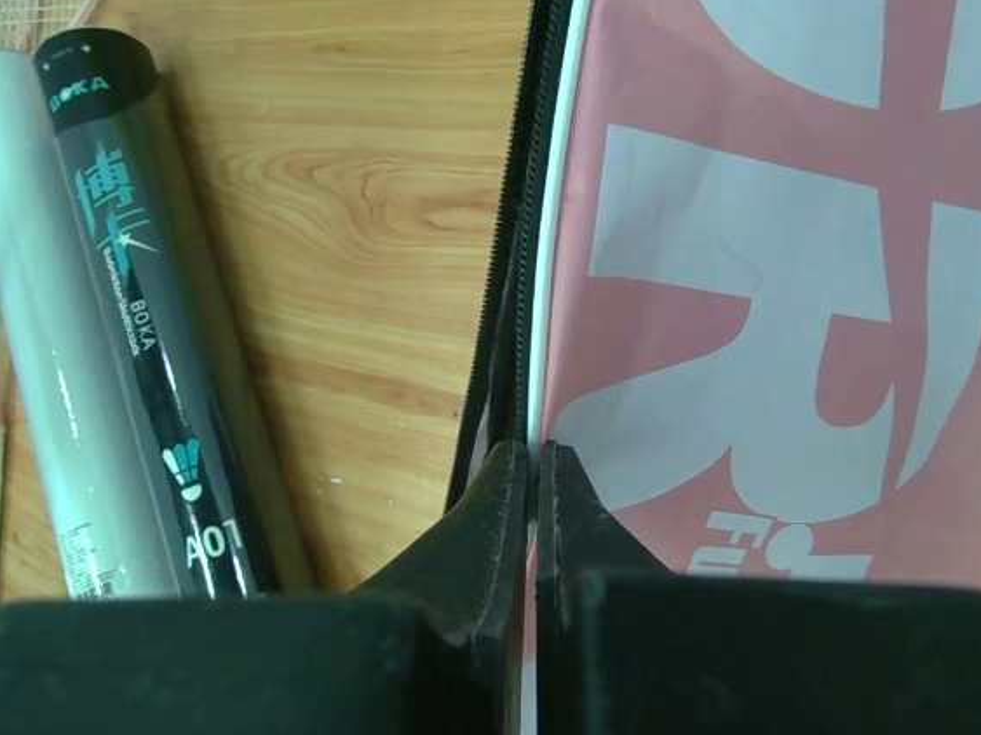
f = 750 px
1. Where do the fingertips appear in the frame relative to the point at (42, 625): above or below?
above
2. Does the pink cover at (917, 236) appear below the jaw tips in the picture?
no
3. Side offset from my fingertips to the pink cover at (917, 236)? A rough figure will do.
right 4 in
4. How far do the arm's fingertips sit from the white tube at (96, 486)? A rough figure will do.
approximately 14 in
